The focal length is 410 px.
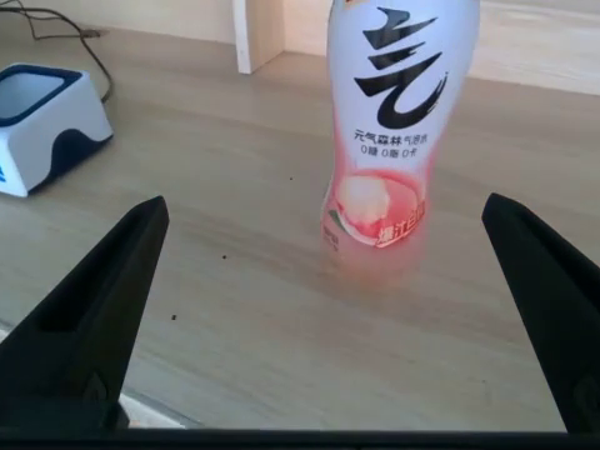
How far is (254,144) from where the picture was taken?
392 mm

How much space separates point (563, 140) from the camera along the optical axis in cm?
39.2

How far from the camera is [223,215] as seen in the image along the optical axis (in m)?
0.31

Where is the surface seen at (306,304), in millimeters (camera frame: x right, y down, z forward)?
(4, 48, 248)

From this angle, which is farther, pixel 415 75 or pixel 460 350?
pixel 460 350

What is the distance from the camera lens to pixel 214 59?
1.862 feet

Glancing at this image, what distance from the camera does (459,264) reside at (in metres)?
0.27

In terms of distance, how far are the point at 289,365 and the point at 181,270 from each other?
3.92 inches

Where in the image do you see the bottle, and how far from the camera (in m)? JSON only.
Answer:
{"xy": [390, 138], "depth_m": 0.179}

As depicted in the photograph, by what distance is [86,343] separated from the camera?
0.07 m

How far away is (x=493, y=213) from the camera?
11.4cm

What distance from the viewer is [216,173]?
35.6 cm

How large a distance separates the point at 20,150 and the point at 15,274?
10.2 cm

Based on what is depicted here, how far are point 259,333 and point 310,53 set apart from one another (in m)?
0.45

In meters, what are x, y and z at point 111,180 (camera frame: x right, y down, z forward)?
(-0.162, -0.038, 0.350)

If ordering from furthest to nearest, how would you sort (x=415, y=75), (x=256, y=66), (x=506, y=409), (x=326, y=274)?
1. (x=256, y=66)
2. (x=326, y=274)
3. (x=506, y=409)
4. (x=415, y=75)

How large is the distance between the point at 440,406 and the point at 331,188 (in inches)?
4.90

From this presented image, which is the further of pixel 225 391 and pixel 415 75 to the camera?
pixel 225 391
